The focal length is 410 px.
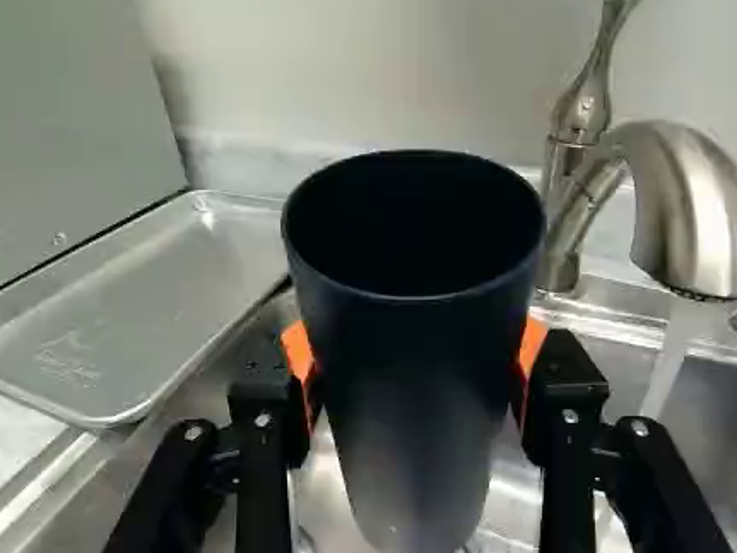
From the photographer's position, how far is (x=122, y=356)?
367mm

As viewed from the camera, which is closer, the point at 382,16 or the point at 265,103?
the point at 382,16

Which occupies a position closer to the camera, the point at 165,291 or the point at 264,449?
the point at 264,449

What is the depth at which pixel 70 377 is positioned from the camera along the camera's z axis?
1.156 feet

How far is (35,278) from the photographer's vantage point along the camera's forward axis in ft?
1.407

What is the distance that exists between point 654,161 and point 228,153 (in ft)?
1.721

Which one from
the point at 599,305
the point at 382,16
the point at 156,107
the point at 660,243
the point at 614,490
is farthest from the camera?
the point at 156,107

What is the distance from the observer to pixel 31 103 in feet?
1.281

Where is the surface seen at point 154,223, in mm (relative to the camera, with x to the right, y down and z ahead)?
(-262, -67, 532)

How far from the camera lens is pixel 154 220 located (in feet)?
1.749

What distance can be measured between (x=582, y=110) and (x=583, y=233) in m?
0.099

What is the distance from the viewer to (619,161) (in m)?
0.217

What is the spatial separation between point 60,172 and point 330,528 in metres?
0.449

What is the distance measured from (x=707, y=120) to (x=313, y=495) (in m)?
0.559

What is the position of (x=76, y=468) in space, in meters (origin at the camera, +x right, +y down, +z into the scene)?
(-0.185, 0.121, 0.291)

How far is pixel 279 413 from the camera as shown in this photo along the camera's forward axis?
130 millimetres

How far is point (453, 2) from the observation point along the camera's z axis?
1.262 feet
